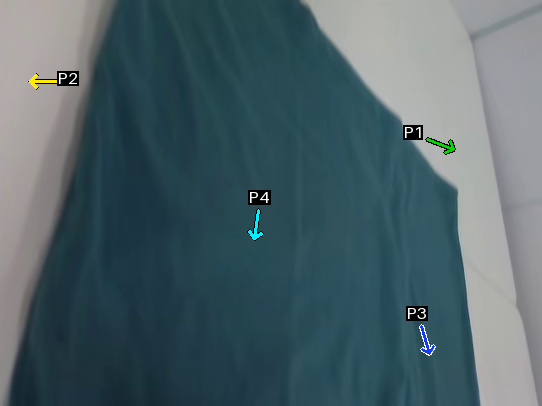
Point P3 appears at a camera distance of 46.3 centimeters.
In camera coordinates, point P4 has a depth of 31.7 centimeters.
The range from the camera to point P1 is 77.4 centimeters.
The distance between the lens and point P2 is 22.7 centimeters.
